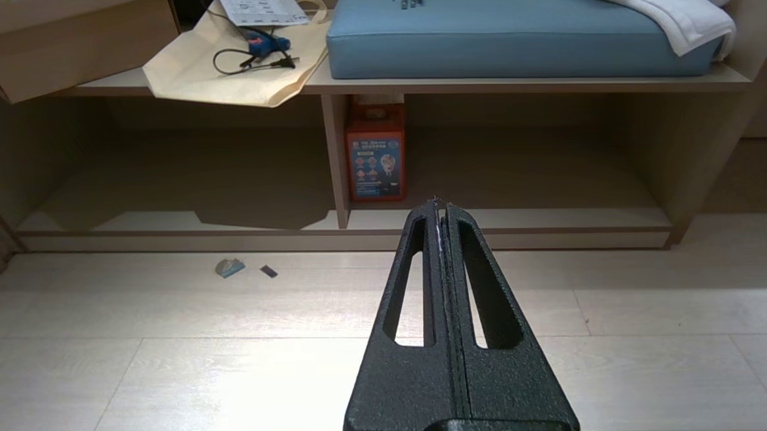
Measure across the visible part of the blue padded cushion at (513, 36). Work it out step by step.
True span ≈ 60.0 cm
Opposite edges: (327, 36), (665, 36)
Apparent span = 665 - 327 = 338 px
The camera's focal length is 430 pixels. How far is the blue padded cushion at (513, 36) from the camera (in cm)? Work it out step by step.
Distance = focal length × true span / apparent span = 430 × 60.0 / 338 = 76.3 cm
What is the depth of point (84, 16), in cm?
75.6
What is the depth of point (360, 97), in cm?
106.1
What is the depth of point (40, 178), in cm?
110.2
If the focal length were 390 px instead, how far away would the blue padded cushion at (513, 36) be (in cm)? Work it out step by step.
Distance = focal length × true span / apparent span = 390 × 60.0 / 338 = 69.2 cm
